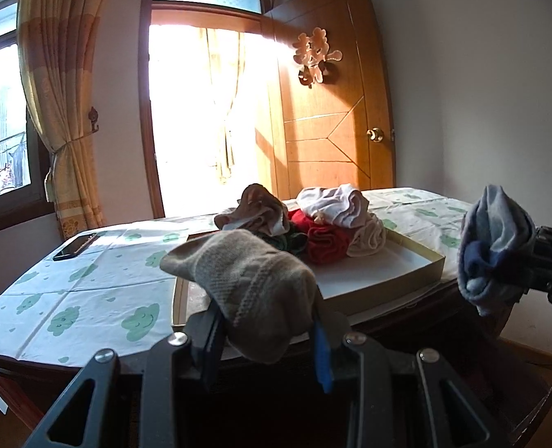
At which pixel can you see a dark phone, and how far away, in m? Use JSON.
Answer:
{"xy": [76, 246], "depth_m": 0.504}

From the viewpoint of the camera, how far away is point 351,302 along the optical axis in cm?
23.0

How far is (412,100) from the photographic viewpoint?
0.88m

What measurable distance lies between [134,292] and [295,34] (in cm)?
147.8

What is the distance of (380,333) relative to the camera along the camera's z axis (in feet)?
0.74

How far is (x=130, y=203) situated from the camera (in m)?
1.10

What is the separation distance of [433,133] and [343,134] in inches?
17.38

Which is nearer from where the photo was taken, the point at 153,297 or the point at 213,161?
the point at 153,297

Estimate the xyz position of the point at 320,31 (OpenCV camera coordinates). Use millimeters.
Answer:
(239, -1005, 1006)

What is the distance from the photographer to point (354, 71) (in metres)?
0.97

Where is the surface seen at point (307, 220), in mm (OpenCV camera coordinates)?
(48, -6, 379)

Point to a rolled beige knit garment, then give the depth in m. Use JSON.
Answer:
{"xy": [250, 284], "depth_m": 0.091}

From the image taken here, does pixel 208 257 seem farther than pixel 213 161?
No

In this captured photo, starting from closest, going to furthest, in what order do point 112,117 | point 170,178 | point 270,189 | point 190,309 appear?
point 190,309, point 112,117, point 270,189, point 170,178

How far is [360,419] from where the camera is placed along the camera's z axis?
0.145 ft

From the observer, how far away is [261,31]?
4.348 ft

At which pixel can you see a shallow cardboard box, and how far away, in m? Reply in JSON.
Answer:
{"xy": [410, 276], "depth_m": 0.246}

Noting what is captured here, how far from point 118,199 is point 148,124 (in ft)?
1.31

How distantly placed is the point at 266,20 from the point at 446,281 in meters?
1.76

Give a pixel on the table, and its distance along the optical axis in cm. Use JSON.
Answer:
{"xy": [82, 301], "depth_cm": 28.5}

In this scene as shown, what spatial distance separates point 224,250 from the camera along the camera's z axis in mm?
101

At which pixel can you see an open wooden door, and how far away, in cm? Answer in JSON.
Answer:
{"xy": [336, 125], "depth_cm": 114.5}
